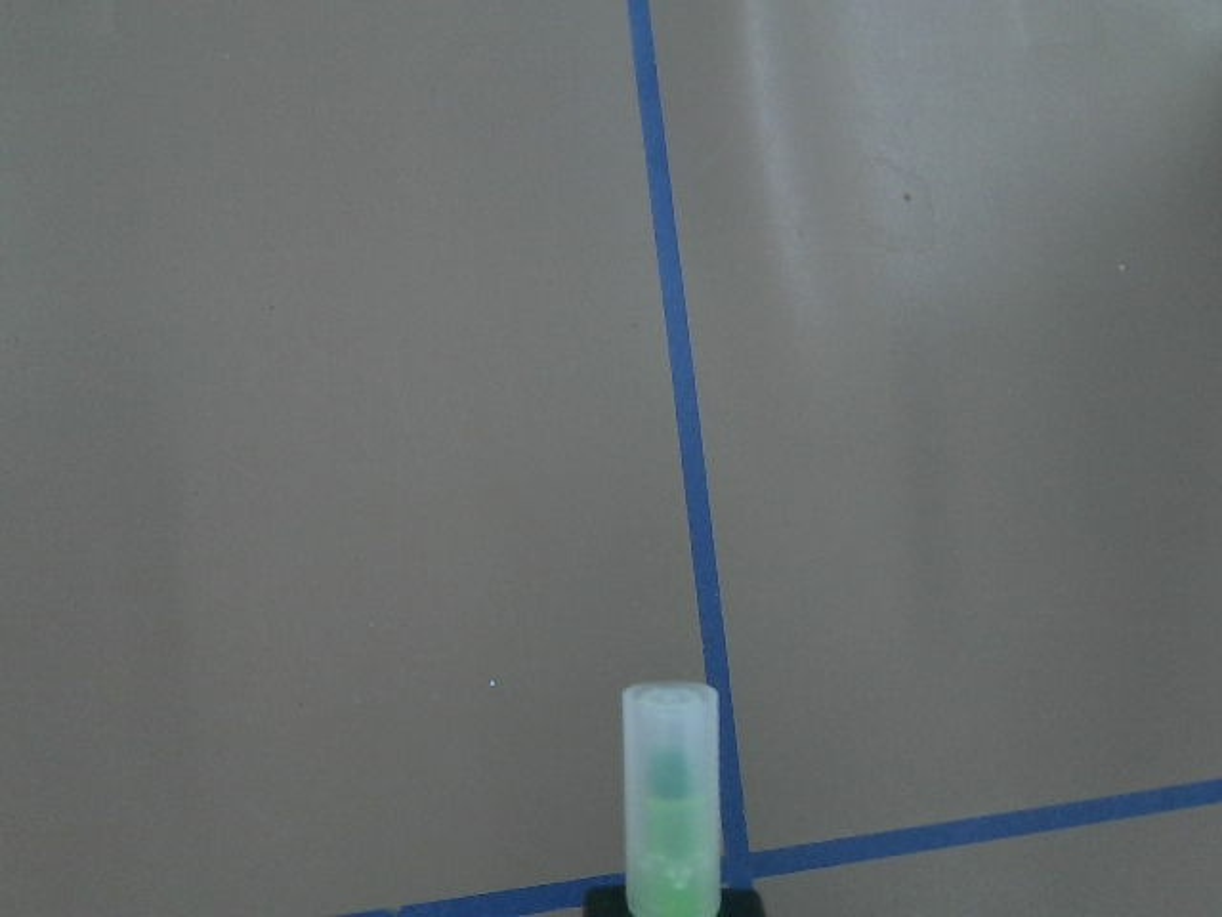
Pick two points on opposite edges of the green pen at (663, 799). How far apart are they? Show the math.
True size: about 1.5 cm
Opposite edges: (624, 800), (718, 798)
Size in the image = sqrt((718 - 624)^2 + (800 - 798)^2) = 94 px
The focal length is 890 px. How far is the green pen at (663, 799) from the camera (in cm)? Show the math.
Depth = focal length * true size / size in the image = 890 * 1.5 / 94 = 14.2 cm
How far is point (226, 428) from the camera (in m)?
0.355
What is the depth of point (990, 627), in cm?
39.1
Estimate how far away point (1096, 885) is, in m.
0.377
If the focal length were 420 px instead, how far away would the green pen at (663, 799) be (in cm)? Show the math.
Depth = focal length * true size / size in the image = 420 * 1.5 / 94 = 6.7 cm
